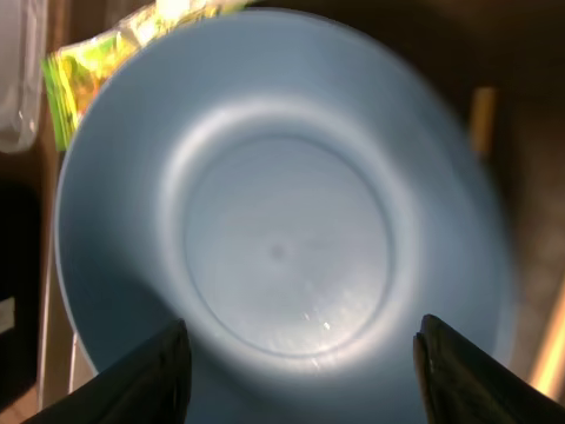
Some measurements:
Q: When you look at this picture and think about how far things are from the camera, which would you say is nearer, the spot at column 454, row 291 or the spot at column 211, row 125? Format: JSON
A: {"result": "spot at column 454, row 291"}
Q: Along the viewing direction, how far away is the spot at column 419, row 275? (in millimetres) Format: JSON
A: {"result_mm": 175}
Q: Any idea how far the spot at column 419, row 275 is from the spot at column 454, row 291? (in millimetres) Format: JSON
A: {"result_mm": 17}
Q: Give me the range from the camera to the spot at column 559, row 360. (in millimetres) Format: JSON
A: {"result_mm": 156}
Q: Work out how far the spot at column 540, row 110 is from the camera's viewpoint. (in millimetres) Format: JSON
A: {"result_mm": 148}
